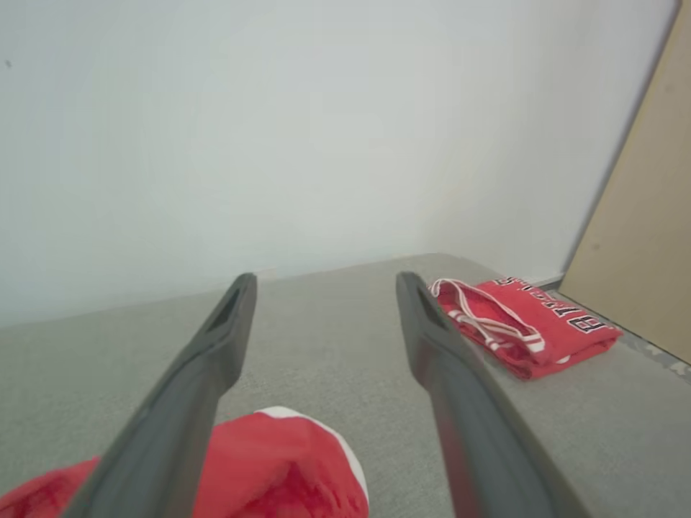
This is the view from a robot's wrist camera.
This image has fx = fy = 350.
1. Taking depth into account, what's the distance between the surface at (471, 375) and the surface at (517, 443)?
1.6 cm.
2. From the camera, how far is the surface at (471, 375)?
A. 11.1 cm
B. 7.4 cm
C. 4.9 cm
B
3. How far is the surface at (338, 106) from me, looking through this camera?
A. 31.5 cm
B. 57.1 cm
B
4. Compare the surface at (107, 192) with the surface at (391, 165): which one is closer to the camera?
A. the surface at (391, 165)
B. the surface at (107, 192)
B
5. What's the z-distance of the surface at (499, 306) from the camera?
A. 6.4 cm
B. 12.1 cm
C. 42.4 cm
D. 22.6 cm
C
